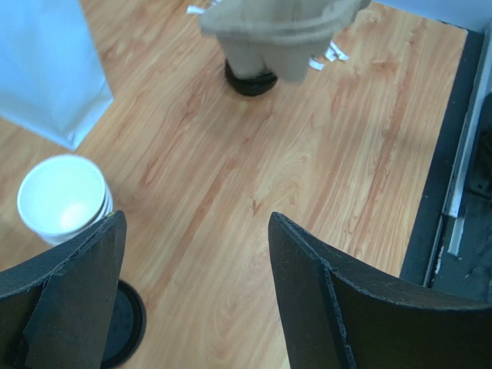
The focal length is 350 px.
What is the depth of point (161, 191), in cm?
49.8
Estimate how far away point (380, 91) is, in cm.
57.6
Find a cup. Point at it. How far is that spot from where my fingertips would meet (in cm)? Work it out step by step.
Where the fingertips would meet: at (197, 224), depth ≈ 14.9 cm
Cup: at (64, 199), depth ≈ 35.1 cm
Ahead = object depth - fingertip depth = 35.1 - 14.9 = 20.2 cm
Right of the fingertips ≈ -13.6 cm
Down from the fingertips ≈ 0.1 cm
Total distance = √(ahead² + right² + down²) = √(20.2² + (-13.6)² + 0.1²) = 24.4 cm
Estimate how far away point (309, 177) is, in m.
0.507
